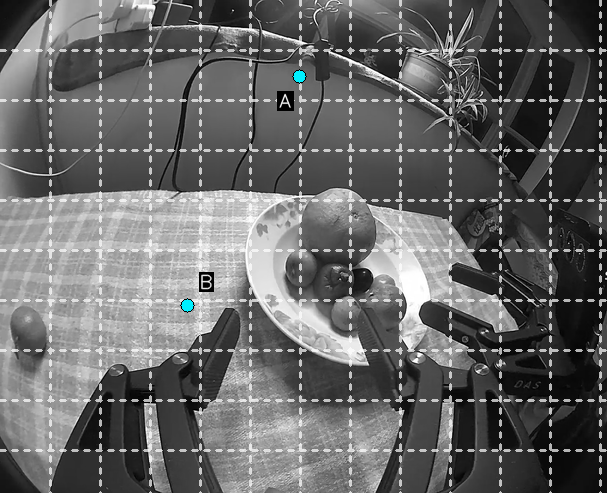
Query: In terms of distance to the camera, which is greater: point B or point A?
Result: point A
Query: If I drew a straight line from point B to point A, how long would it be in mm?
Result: Somewhere around 337mm.
